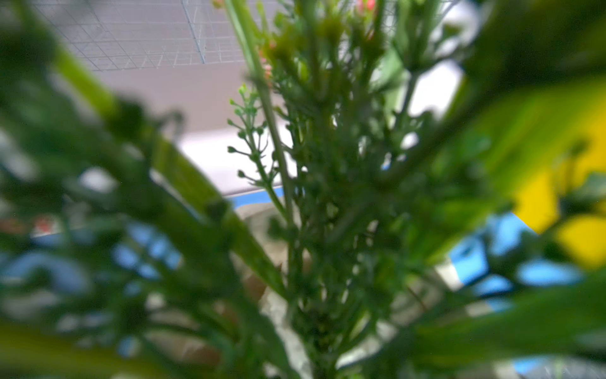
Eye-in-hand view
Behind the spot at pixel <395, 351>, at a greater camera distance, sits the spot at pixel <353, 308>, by 2 cm.
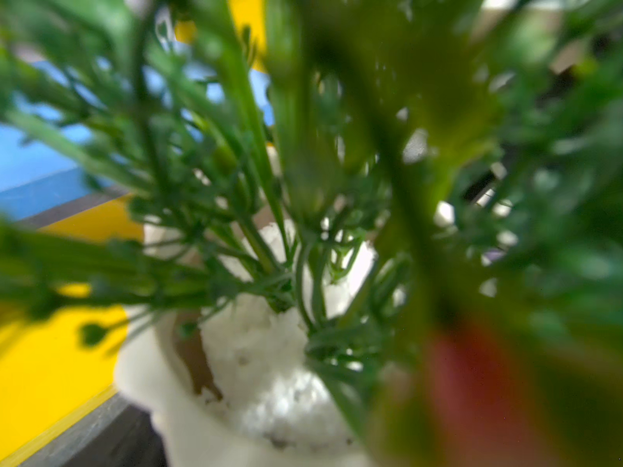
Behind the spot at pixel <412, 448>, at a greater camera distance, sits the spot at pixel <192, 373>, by 4 cm.
